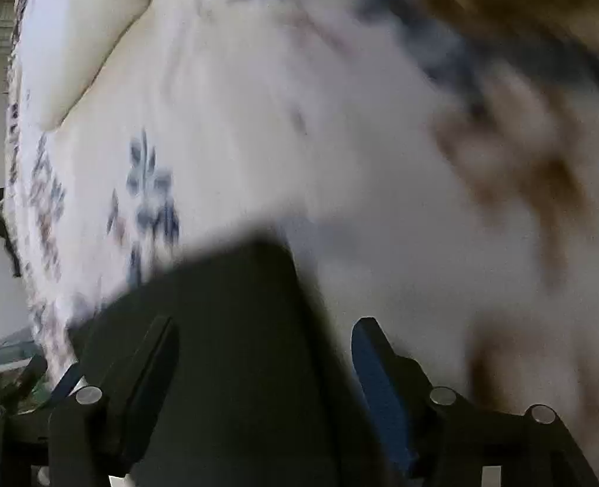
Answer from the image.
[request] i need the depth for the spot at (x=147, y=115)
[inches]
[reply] 8.4 in
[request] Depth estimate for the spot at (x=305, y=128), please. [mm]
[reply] 136 mm
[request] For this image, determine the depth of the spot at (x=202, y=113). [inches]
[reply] 6.9 in
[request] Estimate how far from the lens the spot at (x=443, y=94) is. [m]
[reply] 0.099 m
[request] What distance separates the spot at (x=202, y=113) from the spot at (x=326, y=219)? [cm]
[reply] 9.2 cm
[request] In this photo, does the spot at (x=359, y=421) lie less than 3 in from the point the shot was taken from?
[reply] No
